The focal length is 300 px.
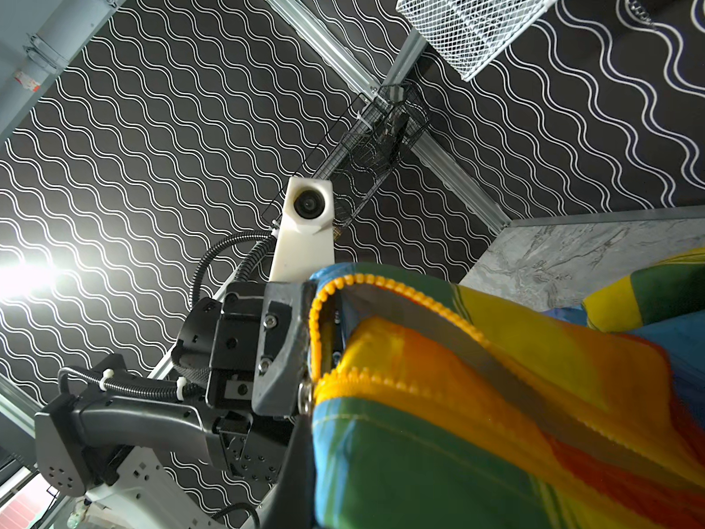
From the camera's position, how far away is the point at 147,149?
0.61m

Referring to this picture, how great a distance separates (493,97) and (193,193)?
612mm

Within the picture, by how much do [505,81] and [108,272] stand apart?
2.742ft

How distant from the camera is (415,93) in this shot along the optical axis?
25.15 inches

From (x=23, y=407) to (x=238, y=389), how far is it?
801 millimetres

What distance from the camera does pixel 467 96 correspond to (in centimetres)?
55.8

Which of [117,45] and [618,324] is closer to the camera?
[618,324]

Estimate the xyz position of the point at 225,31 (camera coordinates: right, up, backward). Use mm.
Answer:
(-283, 483, -628)

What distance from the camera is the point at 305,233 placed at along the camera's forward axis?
0.20 metres

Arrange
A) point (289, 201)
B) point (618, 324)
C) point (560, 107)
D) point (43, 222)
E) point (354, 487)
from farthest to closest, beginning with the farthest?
point (43, 222), point (560, 107), point (618, 324), point (289, 201), point (354, 487)

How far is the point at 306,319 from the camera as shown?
0.11m

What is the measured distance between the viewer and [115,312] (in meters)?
0.62

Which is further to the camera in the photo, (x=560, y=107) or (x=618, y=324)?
(x=560, y=107)

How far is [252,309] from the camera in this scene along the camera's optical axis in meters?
0.17

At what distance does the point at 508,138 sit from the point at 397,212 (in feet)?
0.86

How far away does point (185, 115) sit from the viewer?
62.4 centimetres

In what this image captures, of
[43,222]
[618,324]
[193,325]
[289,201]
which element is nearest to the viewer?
[289,201]

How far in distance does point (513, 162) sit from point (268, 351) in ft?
2.01

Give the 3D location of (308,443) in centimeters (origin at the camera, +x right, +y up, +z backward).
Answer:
(-1.2, -4.2, -7.6)

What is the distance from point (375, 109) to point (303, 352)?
2.209ft

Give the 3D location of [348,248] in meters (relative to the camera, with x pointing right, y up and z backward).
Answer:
(-0.016, 0.036, -0.728)

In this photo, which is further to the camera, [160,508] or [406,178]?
[406,178]

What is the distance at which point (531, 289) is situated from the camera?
0.52 meters
